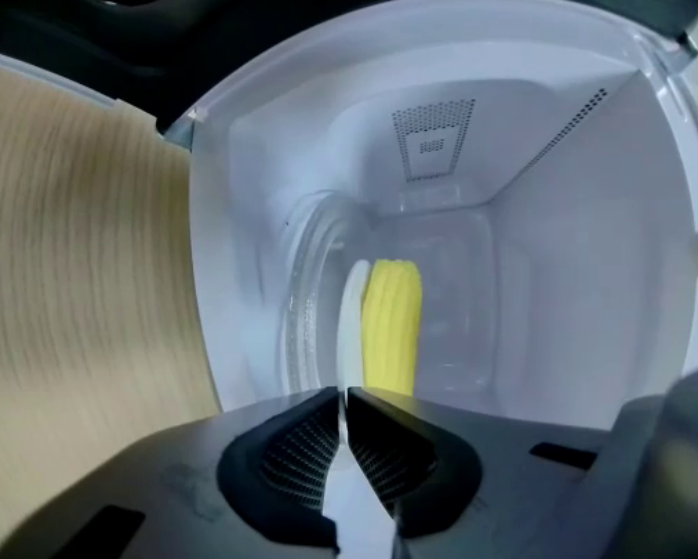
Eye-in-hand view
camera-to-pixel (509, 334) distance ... 215 millimetres
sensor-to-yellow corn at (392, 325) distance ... 137 millimetres
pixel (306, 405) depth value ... 81 millimetres
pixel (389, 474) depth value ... 69 millimetres
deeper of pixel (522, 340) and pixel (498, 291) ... pixel (498, 291)
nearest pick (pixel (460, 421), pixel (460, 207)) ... pixel (460, 421)
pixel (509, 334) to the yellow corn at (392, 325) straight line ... 187 millimetres
